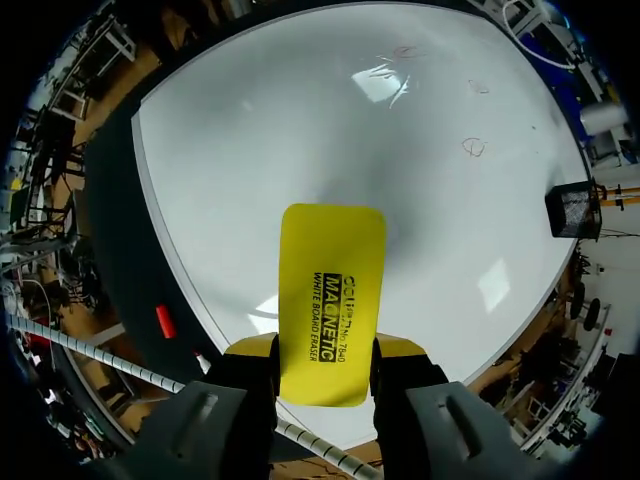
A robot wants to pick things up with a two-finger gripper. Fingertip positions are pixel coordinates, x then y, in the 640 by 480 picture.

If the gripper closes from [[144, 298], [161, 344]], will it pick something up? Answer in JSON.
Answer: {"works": false, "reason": "misses"}

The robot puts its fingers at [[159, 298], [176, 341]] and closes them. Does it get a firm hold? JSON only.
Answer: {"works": true}

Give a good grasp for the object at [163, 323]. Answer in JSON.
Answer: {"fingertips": [[155, 293], [179, 347]]}

